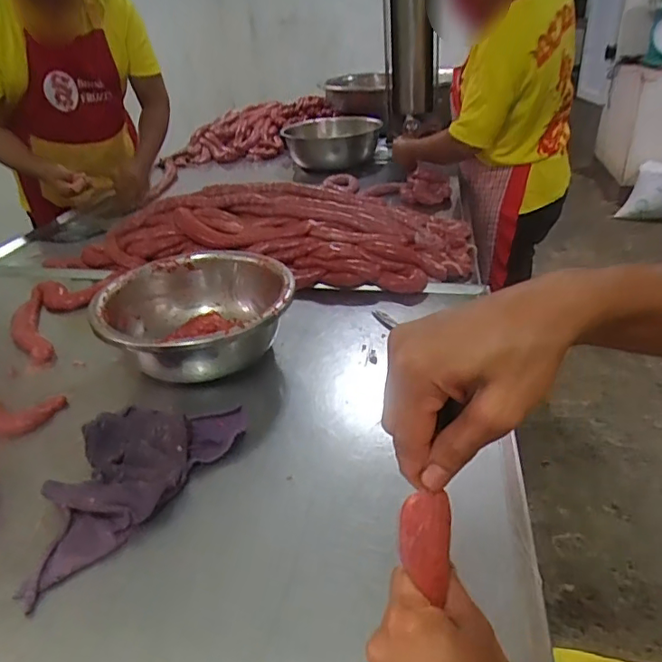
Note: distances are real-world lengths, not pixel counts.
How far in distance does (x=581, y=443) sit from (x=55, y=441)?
1597 mm

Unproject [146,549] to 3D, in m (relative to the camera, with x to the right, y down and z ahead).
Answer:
(-0.187, 0.221, 0.547)

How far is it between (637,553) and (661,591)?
11.5 centimetres

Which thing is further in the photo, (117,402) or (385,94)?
(385,94)

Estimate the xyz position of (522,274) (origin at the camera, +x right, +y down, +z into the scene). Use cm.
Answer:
(59.4, -17.6, 168.3)

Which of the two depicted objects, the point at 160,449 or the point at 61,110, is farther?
the point at 61,110

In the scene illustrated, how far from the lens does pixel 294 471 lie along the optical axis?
2.046 feet

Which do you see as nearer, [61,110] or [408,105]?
[61,110]

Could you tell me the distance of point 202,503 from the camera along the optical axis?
0.592 meters

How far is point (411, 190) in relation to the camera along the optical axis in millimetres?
1466

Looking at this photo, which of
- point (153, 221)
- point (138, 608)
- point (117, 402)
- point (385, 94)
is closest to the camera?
point (138, 608)

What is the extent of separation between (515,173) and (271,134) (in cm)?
98.9

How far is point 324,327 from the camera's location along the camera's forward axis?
0.911m

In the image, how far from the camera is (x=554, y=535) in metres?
1.467

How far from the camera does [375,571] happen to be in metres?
0.521

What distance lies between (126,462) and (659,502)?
1.544m

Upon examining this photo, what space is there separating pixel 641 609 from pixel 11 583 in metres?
1.349

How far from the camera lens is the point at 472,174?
1457 millimetres

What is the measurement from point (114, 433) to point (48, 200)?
1.195m

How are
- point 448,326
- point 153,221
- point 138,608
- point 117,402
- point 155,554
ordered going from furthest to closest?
1. point 153,221
2. point 117,402
3. point 155,554
4. point 138,608
5. point 448,326

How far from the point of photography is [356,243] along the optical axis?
3.348ft

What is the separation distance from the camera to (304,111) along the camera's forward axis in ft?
6.703

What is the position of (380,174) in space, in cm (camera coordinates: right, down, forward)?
(15.4, -49.0, 169.3)
